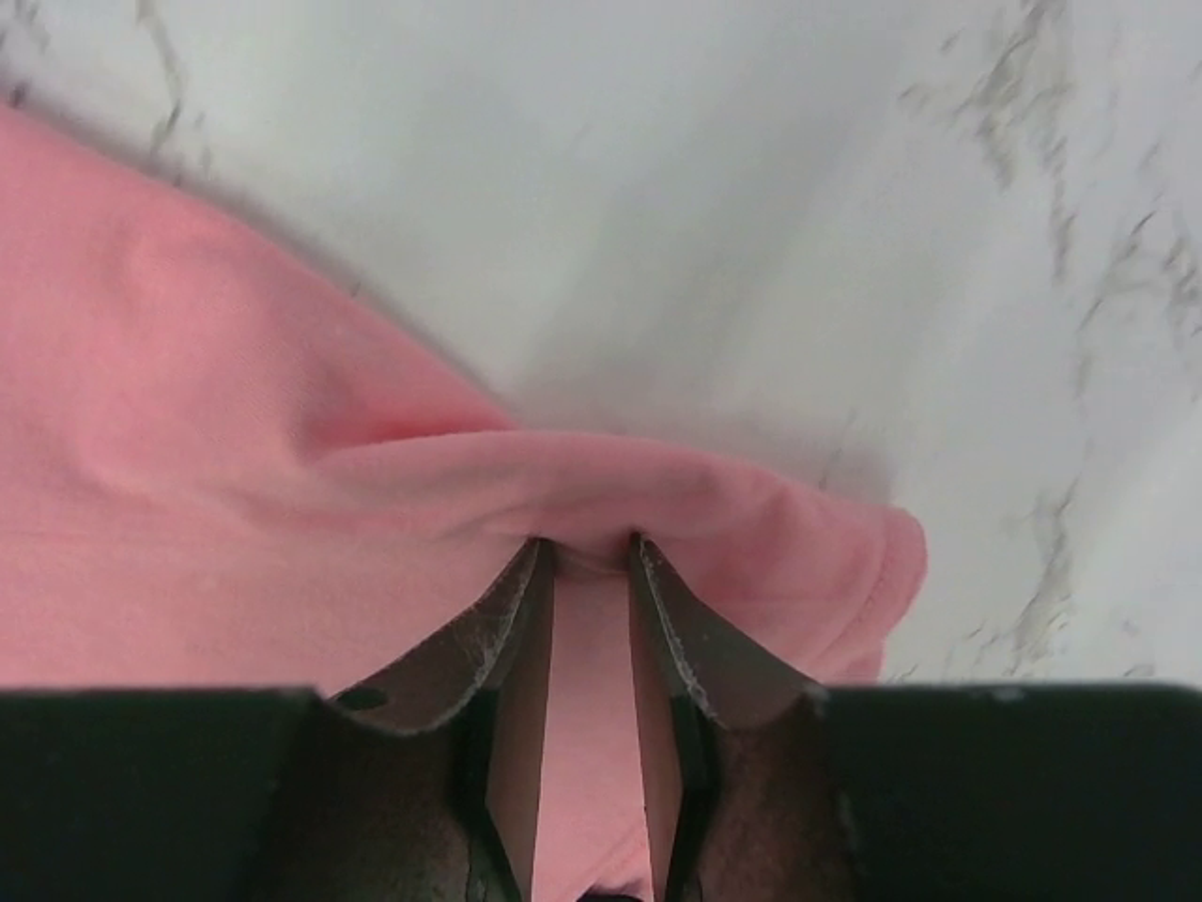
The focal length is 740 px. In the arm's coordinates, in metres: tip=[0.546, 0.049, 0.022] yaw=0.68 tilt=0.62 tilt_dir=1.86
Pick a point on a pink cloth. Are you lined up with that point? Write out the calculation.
Pink cloth: pixel (256, 489)
Going straight down, the gripper lands at: (581, 545)
Gap right in the picture: about -0.060 m
Gap up in the picture: about 0.019 m
Picture right, in the arm's axes = (cos(yaw), sin(yaw)) = (cos(0.68), sin(0.68)) = (0.778, 0.629)
Picture up, in the arm's axes = (-sin(yaw), cos(yaw)) = (-0.629, 0.778)
Move = gap right * picture right + gap up * picture up = -0.060 * (0.778, 0.629) + 0.019 * (-0.629, 0.778) = (-0.059, -0.023) m
Target = tip + move = (0.546, 0.049) + (-0.059, -0.023) = (0.487, 0.026) m
Distance to move = sqrt((-0.059)^2 + (-0.023)^2) = 0.063 m
Lined up (within 0.02 m)? 0.063 >= 0.02, so no
